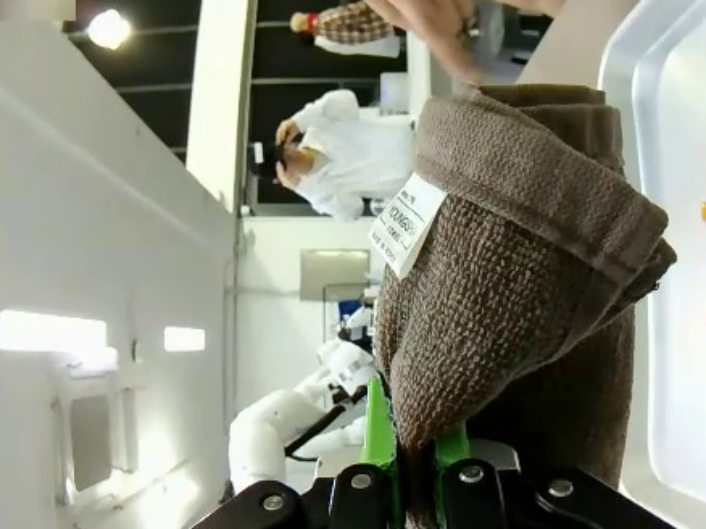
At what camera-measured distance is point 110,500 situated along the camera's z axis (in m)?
3.079

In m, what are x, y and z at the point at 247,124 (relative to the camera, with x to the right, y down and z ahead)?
(-1.065, -1.379, 5.711)

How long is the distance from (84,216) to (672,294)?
3.239m

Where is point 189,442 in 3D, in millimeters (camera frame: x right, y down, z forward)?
(-1352, 1464, 4579)

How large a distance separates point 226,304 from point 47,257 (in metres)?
2.886

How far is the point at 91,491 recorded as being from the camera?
287.6 cm

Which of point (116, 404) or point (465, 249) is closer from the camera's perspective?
point (465, 249)

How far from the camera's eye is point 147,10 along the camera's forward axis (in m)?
5.500

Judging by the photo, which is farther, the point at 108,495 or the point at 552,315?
the point at 108,495

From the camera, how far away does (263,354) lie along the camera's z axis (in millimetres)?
5425

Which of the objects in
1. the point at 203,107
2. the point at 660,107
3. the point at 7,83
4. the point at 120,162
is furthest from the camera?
the point at 203,107

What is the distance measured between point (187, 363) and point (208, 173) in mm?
1878

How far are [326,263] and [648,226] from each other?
17.640 feet

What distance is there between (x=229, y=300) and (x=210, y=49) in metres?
2.524

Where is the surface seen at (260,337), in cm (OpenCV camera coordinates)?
(-86.9, 68.8, 544.8)

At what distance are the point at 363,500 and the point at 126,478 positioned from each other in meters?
3.785

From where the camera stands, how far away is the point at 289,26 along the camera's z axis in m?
5.831

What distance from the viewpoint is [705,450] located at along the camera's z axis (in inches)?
12.67

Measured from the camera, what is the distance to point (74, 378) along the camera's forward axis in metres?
2.875

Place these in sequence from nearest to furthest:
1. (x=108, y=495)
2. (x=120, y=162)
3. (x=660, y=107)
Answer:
(x=660, y=107) → (x=108, y=495) → (x=120, y=162)

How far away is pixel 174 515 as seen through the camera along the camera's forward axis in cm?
407.5

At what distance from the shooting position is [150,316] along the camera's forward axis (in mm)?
4003

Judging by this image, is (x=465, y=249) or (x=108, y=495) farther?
(x=108, y=495)
